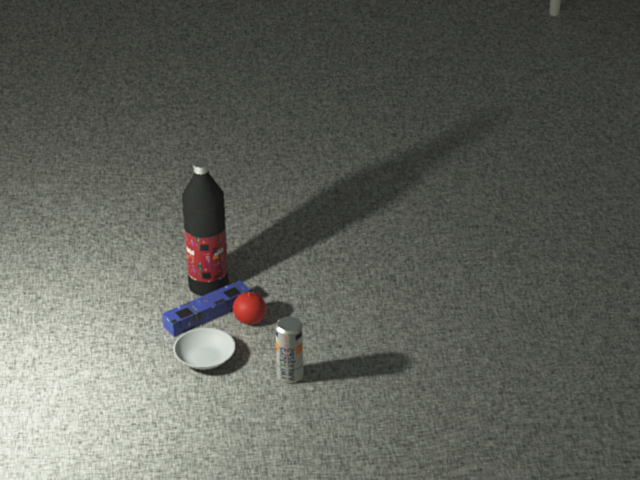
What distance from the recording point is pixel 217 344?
316.1 cm

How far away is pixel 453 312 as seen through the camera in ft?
10.67

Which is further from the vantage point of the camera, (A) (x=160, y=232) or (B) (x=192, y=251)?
(A) (x=160, y=232)

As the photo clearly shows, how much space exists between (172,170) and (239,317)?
0.64 m

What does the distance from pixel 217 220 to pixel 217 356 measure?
28.6 centimetres

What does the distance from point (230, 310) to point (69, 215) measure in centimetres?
53.6

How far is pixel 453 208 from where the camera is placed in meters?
3.57

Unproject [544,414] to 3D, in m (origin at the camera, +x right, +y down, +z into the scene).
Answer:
(0.436, 0.339, 2.990)

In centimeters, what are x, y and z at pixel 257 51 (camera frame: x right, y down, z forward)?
(-17.0, -51.4, 419.3)

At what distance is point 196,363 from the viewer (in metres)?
3.12

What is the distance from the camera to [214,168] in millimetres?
3718

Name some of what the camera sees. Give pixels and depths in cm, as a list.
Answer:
- bowl (204, 348): 315.8 cm
- can (289, 349): 301.7 cm

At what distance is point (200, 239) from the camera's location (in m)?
3.22

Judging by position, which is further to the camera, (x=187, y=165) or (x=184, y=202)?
(x=187, y=165)

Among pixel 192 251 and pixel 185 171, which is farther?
pixel 185 171

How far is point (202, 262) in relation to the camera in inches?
128.06

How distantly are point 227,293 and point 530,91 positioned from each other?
3.830 feet

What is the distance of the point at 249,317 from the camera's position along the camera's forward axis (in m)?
3.19
